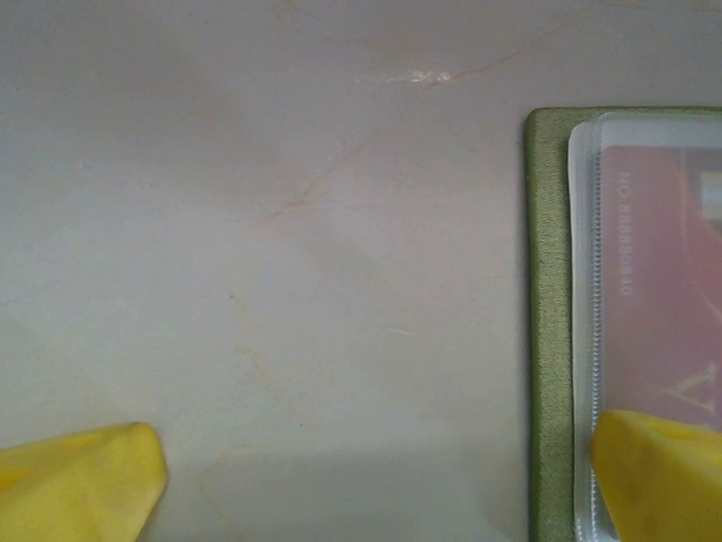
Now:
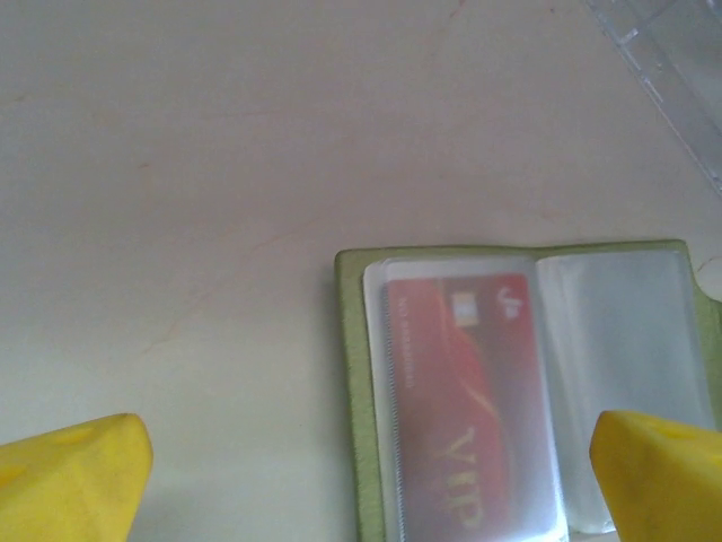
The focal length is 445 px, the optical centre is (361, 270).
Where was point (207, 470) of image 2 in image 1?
[349, 389]
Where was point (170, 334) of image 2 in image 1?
[308, 197]
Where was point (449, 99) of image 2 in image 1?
out of view
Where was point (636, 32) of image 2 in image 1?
out of view
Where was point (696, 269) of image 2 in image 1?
out of view
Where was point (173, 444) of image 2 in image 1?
[305, 348]
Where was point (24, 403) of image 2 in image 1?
[115, 270]
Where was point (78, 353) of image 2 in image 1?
[185, 211]
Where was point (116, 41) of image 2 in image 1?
out of view
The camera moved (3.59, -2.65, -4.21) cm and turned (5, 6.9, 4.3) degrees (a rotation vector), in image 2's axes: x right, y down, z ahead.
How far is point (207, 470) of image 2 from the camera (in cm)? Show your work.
In image 1: (349, 389)
Lens distortion: small
Without the rotation = (349, 389) rotated by (-5, -6.9, -4.3) degrees = (305, 436)
Disparity in x = 305 - 207 = 98 px
Pixels from centre = 305 - 361 = -56 px
Depth = (focal length * move right - pixels from centre * move ahead) / disparity = (445 * 3.59 - (-56) * (-4.21)) / 98 = (1597.55 - 235.76) / 98 = 1361.79 / 98 = 13.9 cm
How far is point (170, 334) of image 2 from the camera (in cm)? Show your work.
In image 1: (308, 197)
Lens distortion: small
Without the rotation = (308, 197) rotated by (-5, -6.9, -4.3) degrees = (249, 241)
Disparity in y = 241 - 334 = -93 px
Pixels from centre = 241 - 270 = -29 px
Depth = (focal length * move down - pixels from centre * move ahead) / disparity = (445 * (-2.65) - (-29) * (-4.21)) / (-93) = (-1179.25 - 122.09) / (-93) = -1301.34 / (-93) = 14.0 cm
